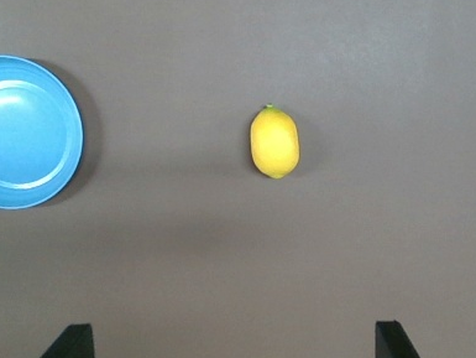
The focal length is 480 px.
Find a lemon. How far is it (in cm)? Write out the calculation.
Pixel: (273, 130)
Endpoints: (275, 107), (275, 177)
Size in the image = 177 − 107 = 70 px
Actual size ≈ 8.8 cm
Distance = focal length × actual size ÷ size in the image = 480 × 8.8 ÷ 70 = 60.3 cm
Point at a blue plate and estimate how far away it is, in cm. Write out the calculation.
Pixel: (5, 118)
Endpoints: (6, 56), (6, 208)
Size in the image = 208 − 56 = 152 px
Actual size ≈ 19.8 cm
Distance = focal length × actual size ÷ size in the image = 480 × 19.8 ÷ 152 = 62.5 cm
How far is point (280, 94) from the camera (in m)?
0.628
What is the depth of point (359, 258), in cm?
65.6
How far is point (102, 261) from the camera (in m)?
0.659
